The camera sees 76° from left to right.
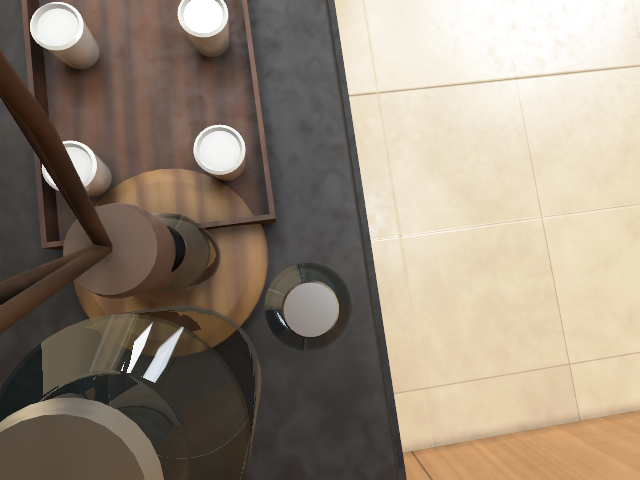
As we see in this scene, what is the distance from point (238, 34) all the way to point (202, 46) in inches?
3.29

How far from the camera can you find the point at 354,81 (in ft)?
5.569

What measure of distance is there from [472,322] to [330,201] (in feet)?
3.787

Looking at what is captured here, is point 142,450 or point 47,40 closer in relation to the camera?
point 142,450

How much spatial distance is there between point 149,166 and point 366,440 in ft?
1.925

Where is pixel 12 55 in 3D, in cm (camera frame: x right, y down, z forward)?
(-52.9, -31.7, 70.9)

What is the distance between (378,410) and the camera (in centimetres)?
69.7

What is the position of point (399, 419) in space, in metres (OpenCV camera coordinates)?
(0.305, 0.688, 1.580)

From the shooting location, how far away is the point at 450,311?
64.37 inches

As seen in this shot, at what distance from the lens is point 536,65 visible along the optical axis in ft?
5.788

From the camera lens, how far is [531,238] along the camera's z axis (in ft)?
5.540

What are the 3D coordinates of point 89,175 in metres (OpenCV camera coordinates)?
(-0.342, -0.096, 0.612)

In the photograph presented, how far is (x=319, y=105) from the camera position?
2.430ft

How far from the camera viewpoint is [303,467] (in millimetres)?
679

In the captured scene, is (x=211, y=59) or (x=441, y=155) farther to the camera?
(x=441, y=155)

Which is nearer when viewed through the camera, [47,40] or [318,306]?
[318,306]

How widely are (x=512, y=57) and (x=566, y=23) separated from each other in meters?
0.301

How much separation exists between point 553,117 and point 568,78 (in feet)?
0.629

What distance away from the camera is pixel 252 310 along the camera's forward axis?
2.255ft

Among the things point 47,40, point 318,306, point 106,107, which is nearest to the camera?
point 318,306

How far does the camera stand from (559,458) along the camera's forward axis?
4.489 feet

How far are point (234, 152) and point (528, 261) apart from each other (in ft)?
4.758

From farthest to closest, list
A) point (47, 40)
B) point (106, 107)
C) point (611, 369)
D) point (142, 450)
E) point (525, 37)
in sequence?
point (525, 37), point (611, 369), point (106, 107), point (47, 40), point (142, 450)
